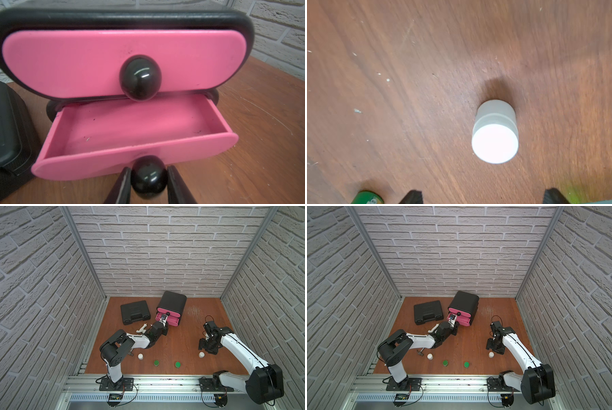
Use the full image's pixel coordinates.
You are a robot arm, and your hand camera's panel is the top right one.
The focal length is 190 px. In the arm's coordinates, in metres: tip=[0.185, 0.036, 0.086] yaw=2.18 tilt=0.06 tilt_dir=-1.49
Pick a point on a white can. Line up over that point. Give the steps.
White can: pixel (495, 137)
Going straight down, the gripper lands at: (490, 144)
Offset right in the picture ~ 0.003 m
Offset up in the picture ~ 0.005 m
Picture right, in the arm's axes = (cos(yaw), sin(yaw)) = (cos(2.18), sin(2.18)) = (-0.572, 0.820)
Picture up, in the arm's axes = (-sin(yaw), cos(yaw)) = (-0.820, -0.572)
Move = offset right * picture right + offset up * picture up = 0.003 * (-0.572, 0.820) + 0.005 * (-0.820, -0.572) = (-0.006, 0.000) m
Goal = tip + move = (0.185, 0.036) + (-0.006, 0.000) = (0.179, 0.036) m
Length of the move = sqrt((-0.006)**2 + 0.000**2) = 0.006 m
Lined up already (within 0.02 m)? 0.006 < 0.02, so yes
